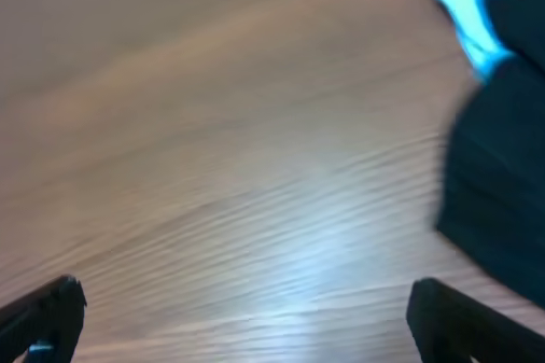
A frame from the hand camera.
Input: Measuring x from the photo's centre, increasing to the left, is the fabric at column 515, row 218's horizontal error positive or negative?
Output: negative
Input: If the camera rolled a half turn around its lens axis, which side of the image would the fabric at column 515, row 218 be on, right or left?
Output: left
